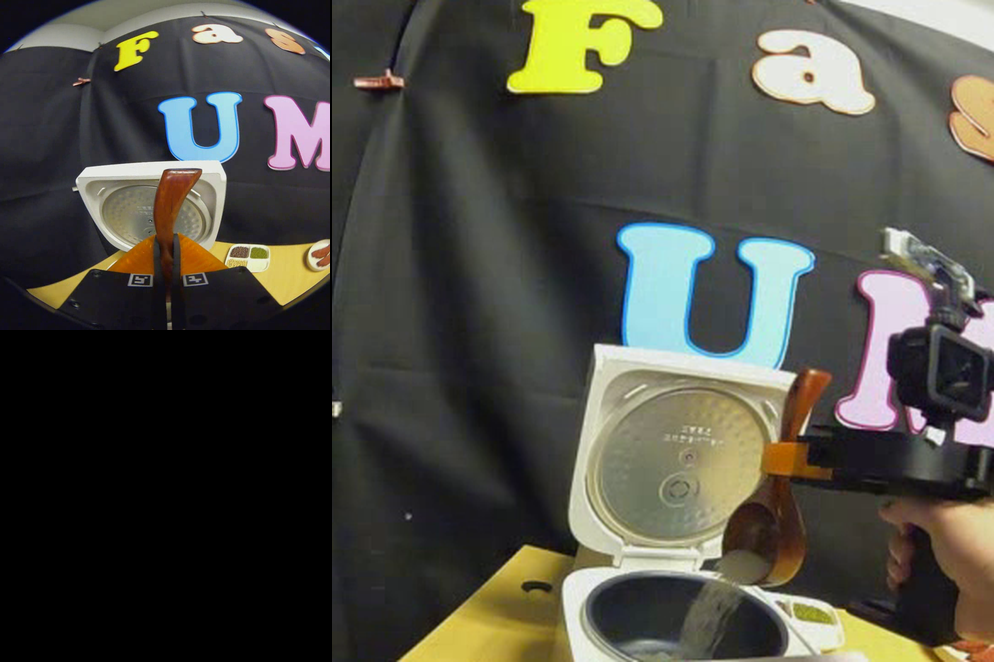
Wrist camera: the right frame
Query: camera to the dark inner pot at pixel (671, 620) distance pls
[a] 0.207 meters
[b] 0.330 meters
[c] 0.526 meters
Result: c
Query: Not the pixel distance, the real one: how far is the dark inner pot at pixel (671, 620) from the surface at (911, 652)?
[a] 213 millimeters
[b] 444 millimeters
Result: b
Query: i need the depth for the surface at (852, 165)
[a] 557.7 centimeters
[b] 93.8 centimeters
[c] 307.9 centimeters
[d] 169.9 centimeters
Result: b
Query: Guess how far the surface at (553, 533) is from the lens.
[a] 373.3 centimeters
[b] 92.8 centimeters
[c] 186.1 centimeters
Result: b
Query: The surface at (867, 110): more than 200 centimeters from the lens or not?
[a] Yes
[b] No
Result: b
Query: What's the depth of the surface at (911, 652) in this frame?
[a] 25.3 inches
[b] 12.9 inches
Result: a
